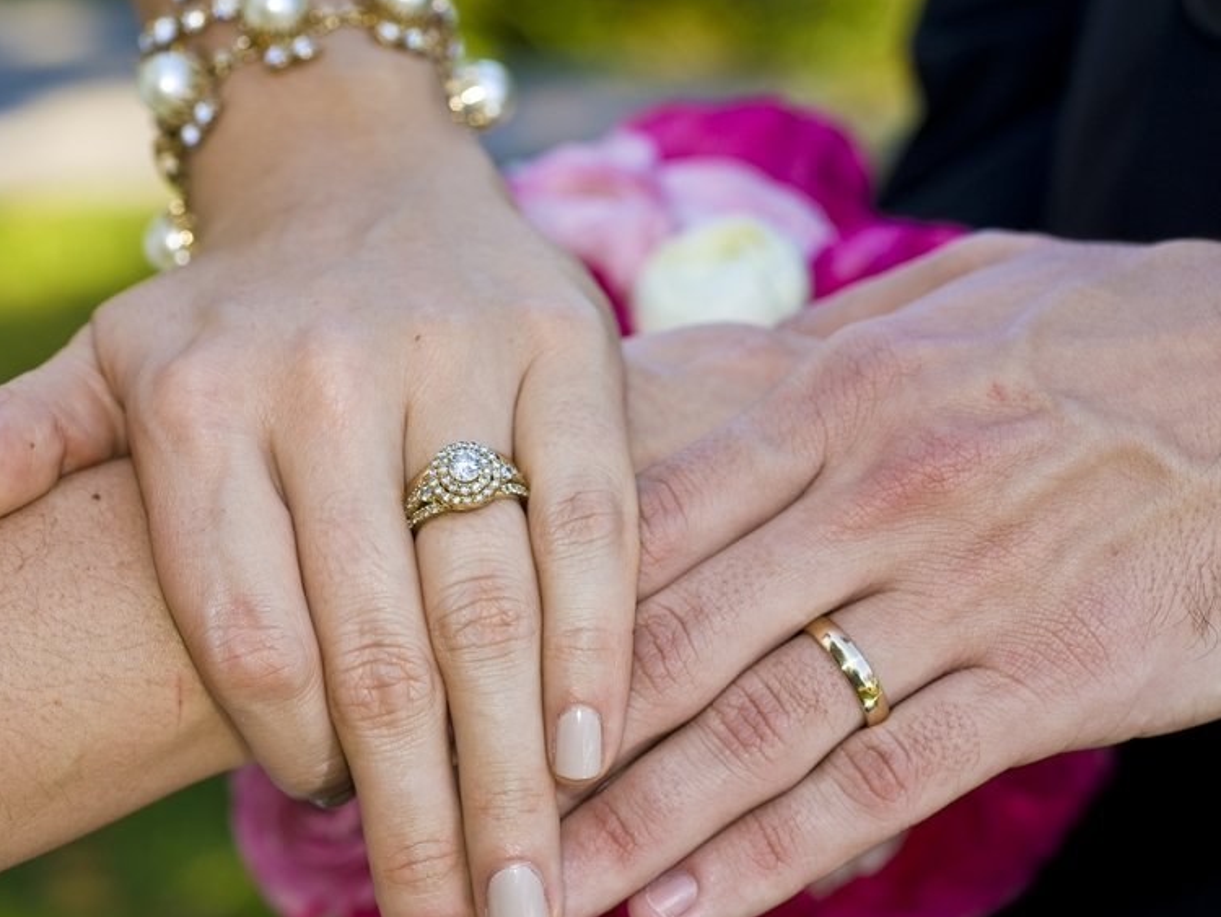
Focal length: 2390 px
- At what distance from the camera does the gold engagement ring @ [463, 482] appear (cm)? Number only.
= 44.5
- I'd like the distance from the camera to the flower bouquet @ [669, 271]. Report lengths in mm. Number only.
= 533
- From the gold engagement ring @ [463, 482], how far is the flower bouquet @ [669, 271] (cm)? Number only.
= 10.9
